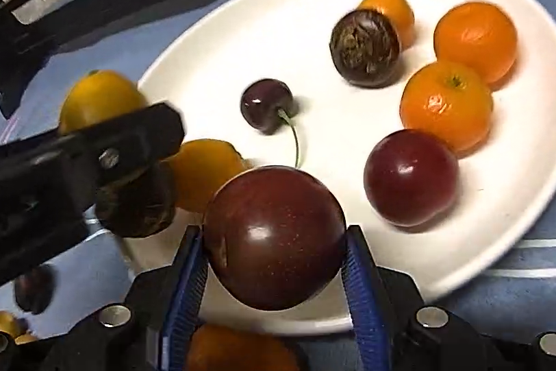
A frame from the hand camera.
distance between the large orange at (476, 33) and the dark fruit at (274, 228): 14.0 centimeters
the dark fruit at (274, 228) depth value: 10.2 centimeters
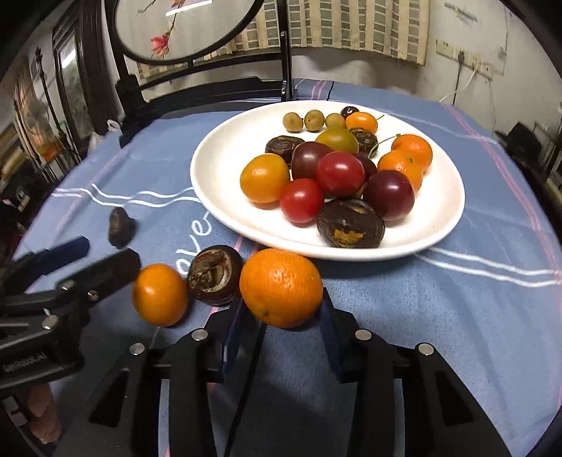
distance between the dark fruit at (389, 192) and the red tomato at (301, 200): 5.9 centimeters
the red tomato at (301, 200) depth value: 13.6 centimeters
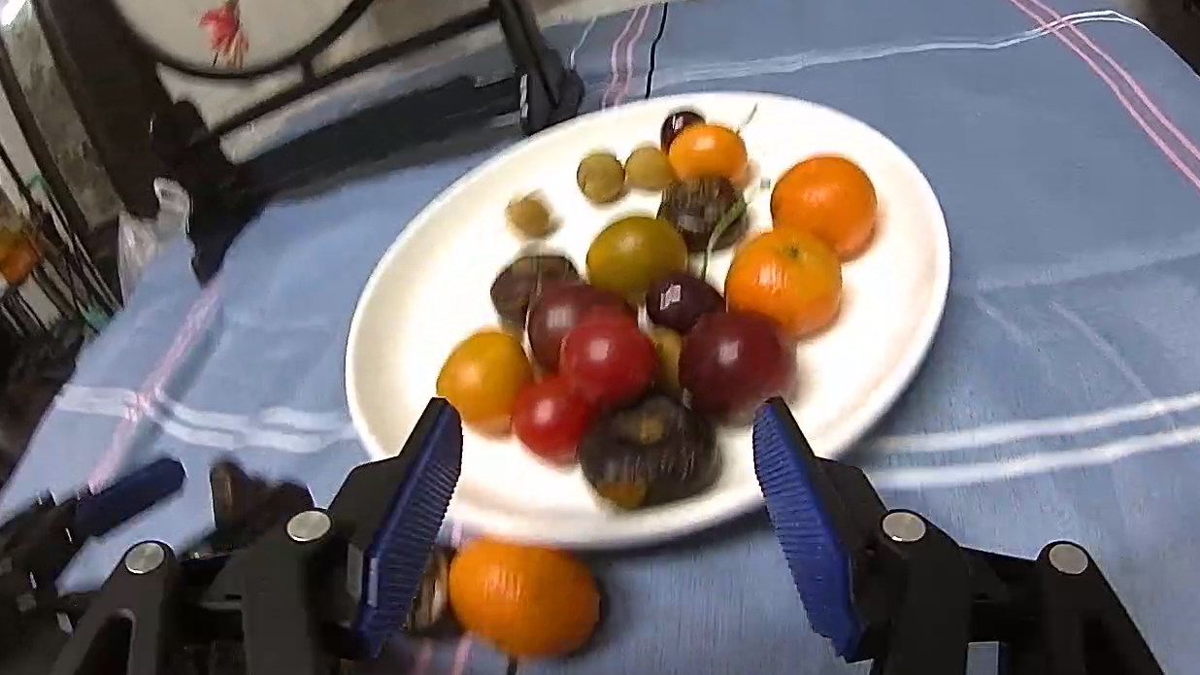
distance between the red tomato at (554, 418) and the large orange at (786, 273): 9.2 centimeters
the large orange at (786, 273) depth value: 20.0 centimeters
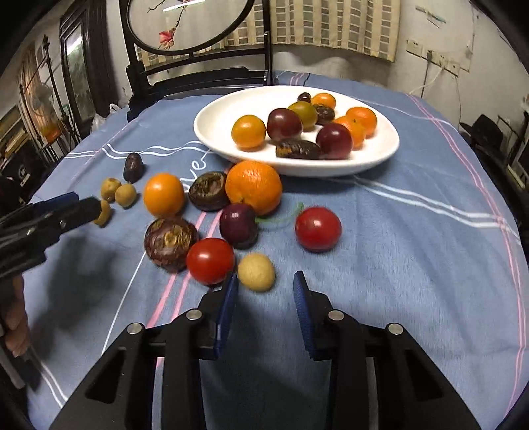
distance between the large orange at (254, 184) and the red tomato at (210, 259): 6.0 centimeters
the red tomato at (210, 259) depth value: 11.5 centimeters
